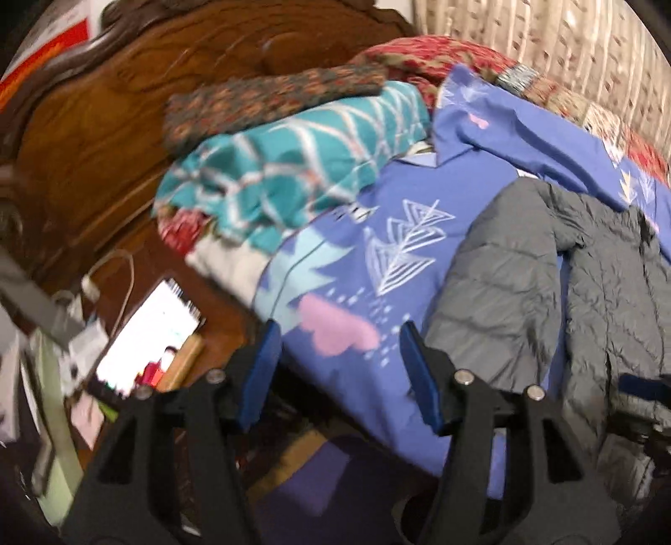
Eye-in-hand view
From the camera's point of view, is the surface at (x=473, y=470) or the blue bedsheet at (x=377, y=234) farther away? The blue bedsheet at (x=377, y=234)
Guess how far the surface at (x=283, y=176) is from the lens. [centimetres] Around 30.8 centimetres
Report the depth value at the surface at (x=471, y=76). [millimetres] Around 504 millimetres
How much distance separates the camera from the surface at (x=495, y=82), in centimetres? Around 49.6 centimetres
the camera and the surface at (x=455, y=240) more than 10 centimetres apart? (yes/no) Yes
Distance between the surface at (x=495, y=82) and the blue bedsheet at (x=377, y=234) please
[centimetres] Around 64.8 centimetres
